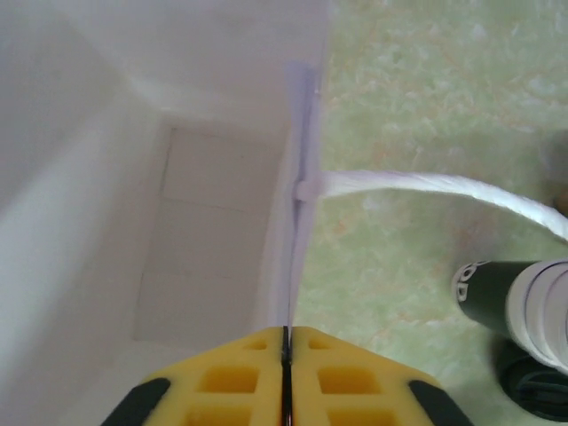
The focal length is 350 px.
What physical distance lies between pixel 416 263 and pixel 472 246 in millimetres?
72

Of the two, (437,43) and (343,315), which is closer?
(343,315)

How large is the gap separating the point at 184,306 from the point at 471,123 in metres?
0.377

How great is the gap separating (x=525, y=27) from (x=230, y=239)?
0.437 meters

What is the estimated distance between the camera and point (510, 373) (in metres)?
0.355

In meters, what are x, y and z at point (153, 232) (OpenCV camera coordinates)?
(-0.127, 0.019, 0.339)

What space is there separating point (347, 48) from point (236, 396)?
0.394 metres

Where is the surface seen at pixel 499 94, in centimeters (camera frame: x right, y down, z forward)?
(25.6, -14.1, 41.1)

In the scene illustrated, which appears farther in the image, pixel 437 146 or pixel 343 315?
pixel 437 146

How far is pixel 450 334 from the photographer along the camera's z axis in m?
0.385

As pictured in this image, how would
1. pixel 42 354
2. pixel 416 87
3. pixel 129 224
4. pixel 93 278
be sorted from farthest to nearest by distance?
1. pixel 416 87
2. pixel 129 224
3. pixel 93 278
4. pixel 42 354

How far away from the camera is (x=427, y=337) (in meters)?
0.380

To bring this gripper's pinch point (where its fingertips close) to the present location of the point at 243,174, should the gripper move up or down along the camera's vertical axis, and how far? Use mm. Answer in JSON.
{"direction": "up", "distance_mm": 68}

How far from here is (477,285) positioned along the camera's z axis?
1.127 ft

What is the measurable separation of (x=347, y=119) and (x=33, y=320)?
0.326 m

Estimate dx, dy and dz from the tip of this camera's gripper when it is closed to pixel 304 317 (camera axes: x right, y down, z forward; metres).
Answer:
(0.020, 0.078, 0.264)

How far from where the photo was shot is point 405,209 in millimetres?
384

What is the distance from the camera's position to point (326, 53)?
1.240ft

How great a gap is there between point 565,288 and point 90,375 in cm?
37.5

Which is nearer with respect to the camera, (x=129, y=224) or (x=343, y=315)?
(x=129, y=224)

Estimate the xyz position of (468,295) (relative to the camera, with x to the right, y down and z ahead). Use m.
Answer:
(0.188, 0.084, 0.353)

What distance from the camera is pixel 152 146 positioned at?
1.078ft

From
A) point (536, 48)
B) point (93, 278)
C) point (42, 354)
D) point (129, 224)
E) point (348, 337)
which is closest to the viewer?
point (42, 354)

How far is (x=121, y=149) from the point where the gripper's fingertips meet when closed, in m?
0.245

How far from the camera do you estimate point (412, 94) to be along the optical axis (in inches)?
15.44

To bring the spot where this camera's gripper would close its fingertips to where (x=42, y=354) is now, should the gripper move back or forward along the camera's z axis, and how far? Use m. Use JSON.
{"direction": "forward", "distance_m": 0.137}

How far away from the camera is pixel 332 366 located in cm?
7.1
